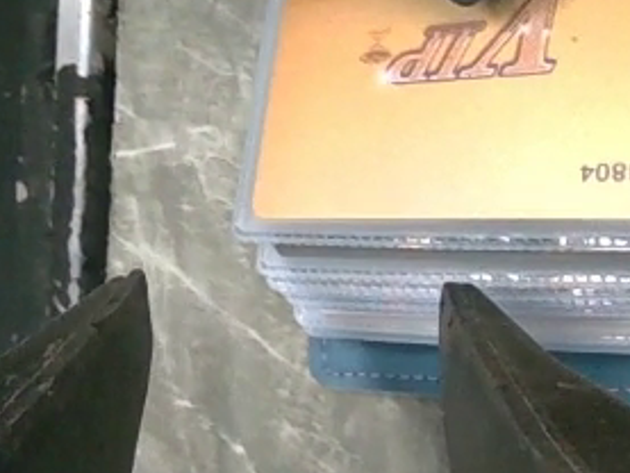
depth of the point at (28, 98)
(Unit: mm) roughly 236 mm
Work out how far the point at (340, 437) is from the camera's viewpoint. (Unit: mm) roughly 201 mm
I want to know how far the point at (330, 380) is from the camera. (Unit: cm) roughly 19.5 cm
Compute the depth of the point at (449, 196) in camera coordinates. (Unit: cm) roughly 14.8 cm
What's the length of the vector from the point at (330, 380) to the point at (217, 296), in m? roughly 0.034 m
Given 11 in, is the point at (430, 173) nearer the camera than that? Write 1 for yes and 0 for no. 1
